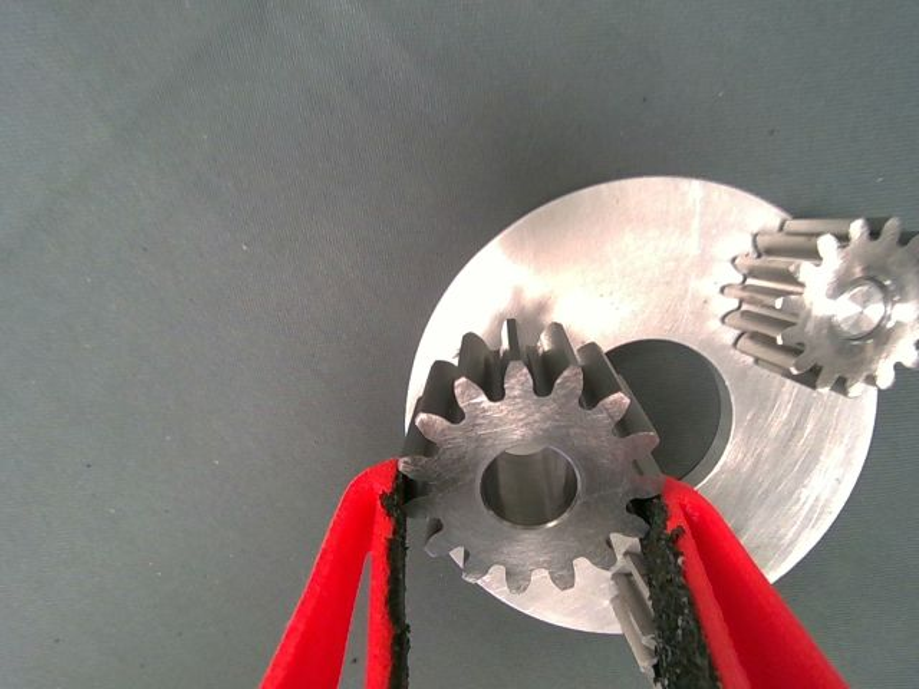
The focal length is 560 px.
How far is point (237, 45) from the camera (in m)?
0.133
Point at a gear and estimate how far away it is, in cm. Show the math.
Location: (498, 438)
Endpoints: (413, 422), (654, 495)
Apparent span = sqrt((654 - 413)^2 + (495 - 422)^2) = 252 px
Real span: about 3.9 cm
Distance from the camera = focal length * real span / apparent span = 560 * 3.9 / 252 = 8.7 cm
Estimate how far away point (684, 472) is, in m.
0.157
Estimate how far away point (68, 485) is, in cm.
15.8
